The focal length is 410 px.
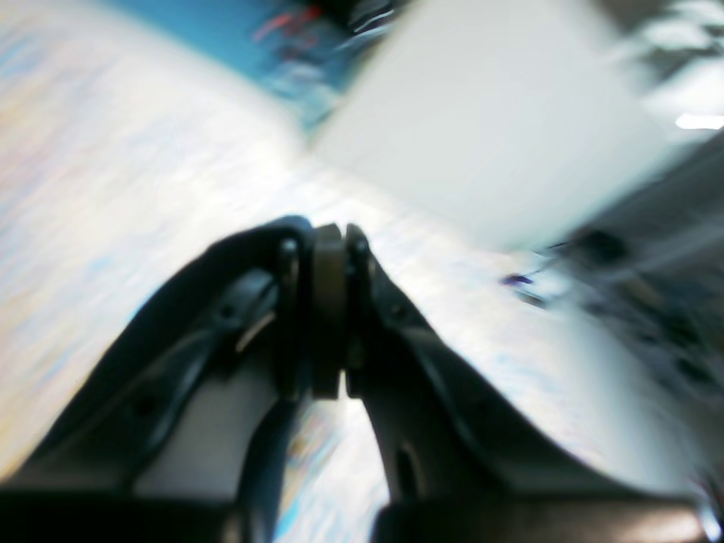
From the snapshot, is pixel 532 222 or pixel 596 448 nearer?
pixel 596 448

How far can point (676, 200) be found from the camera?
152.9 cm

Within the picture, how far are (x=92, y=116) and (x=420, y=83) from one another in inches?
21.84

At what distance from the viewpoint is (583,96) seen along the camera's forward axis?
86.1 cm

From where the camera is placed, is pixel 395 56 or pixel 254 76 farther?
pixel 254 76

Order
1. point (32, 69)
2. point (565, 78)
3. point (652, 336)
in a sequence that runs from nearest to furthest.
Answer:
point (32, 69), point (565, 78), point (652, 336)

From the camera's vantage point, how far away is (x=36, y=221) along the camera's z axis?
17.17 inches

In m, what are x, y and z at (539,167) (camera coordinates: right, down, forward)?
(0.405, -0.239, 0.990)

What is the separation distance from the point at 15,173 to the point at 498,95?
80.0 centimetres

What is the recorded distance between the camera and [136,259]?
1.577 feet

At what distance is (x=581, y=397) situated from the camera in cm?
98.8

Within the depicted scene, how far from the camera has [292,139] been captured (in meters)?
0.866

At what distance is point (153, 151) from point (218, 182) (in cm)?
10.7

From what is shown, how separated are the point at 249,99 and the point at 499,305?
74.4 cm

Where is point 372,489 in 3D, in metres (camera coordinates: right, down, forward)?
(0.012, 0.265, 0.497)

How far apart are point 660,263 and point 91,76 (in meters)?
2.330

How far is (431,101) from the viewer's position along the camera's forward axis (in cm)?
79.8

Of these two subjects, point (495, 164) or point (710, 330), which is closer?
point (495, 164)

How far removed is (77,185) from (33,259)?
134 mm

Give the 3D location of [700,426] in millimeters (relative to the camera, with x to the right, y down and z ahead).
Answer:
(1035, 478, 1350)

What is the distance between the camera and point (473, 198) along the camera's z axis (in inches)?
40.50

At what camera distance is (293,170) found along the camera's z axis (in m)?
0.799

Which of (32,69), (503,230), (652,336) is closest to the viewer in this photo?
(32,69)
